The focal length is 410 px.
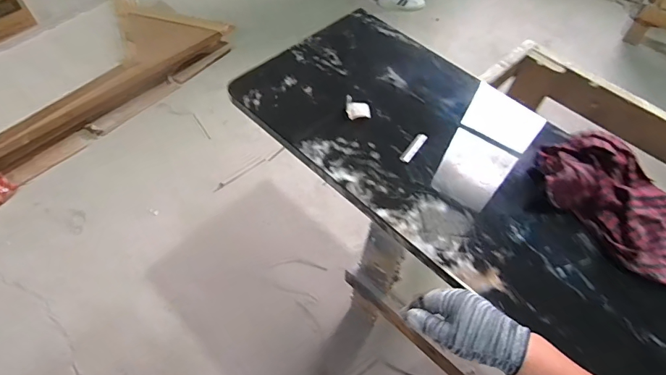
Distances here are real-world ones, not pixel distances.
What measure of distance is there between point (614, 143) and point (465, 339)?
1.634ft

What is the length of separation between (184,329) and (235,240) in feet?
1.149

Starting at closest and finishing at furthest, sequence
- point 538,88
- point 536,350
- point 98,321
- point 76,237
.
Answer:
point 536,350 < point 538,88 < point 98,321 < point 76,237

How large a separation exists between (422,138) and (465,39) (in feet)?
6.341

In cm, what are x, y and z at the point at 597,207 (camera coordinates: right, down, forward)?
(45.6, 3.4, 70.4)

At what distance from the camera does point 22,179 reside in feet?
5.240

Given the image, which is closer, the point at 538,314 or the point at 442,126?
the point at 538,314

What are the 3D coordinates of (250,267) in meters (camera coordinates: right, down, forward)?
(-0.299, 0.288, 1.514)

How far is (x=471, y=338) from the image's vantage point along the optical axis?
457 millimetres

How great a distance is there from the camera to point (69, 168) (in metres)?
1.672

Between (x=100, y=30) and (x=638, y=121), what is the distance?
2106mm

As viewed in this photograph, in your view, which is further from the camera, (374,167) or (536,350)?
(374,167)

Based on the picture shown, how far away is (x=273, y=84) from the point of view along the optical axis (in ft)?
2.867

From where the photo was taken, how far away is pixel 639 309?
0.646m

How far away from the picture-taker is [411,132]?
2.681ft

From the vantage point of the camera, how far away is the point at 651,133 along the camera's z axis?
964mm

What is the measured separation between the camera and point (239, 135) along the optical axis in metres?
1.790

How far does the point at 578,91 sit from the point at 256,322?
1.164m

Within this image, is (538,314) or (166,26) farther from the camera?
(166,26)

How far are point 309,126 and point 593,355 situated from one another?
60.6cm

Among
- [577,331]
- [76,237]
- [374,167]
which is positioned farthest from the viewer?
[76,237]

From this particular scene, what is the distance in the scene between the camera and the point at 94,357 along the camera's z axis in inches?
50.75

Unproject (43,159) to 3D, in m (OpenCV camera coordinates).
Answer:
(-1.133, -0.111, 1.648)
